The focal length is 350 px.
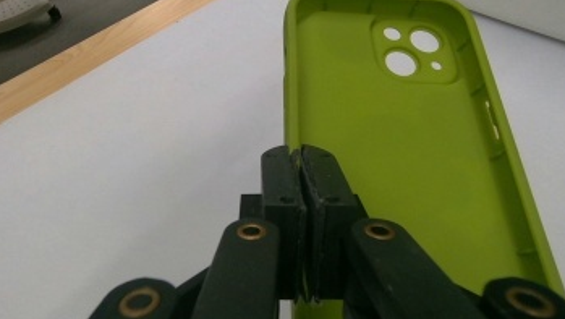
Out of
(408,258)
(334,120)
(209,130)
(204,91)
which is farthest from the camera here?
(204,91)

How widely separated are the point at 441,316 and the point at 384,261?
0.013 m

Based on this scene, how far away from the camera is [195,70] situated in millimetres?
326

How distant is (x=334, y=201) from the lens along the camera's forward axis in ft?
0.245

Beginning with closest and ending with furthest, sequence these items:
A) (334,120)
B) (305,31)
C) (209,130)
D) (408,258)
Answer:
1. (408,258)
2. (334,120)
3. (305,31)
4. (209,130)

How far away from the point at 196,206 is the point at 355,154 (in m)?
0.162

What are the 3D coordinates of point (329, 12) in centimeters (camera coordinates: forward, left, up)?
(13.5, -1.8, 5.7)

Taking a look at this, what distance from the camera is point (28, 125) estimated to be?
0.978 ft

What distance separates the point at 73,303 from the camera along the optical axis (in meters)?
0.205

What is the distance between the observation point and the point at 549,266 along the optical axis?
0.090 meters

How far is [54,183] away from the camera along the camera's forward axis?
0.847 ft

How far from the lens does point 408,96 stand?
0.383 feet

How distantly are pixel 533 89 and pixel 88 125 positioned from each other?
0.365 meters

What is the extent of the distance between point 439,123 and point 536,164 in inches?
7.13

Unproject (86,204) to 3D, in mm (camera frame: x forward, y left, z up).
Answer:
(246, 143, -33)

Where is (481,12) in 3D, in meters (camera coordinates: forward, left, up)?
(0.337, -0.186, 0.138)

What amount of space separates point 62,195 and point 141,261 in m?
0.091

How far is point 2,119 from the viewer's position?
1.085ft

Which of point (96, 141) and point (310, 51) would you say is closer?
point (310, 51)

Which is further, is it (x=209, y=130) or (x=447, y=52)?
(x=209, y=130)

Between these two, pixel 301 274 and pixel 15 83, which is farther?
pixel 15 83

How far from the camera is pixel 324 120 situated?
111mm

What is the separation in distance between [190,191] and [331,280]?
18.5 centimetres
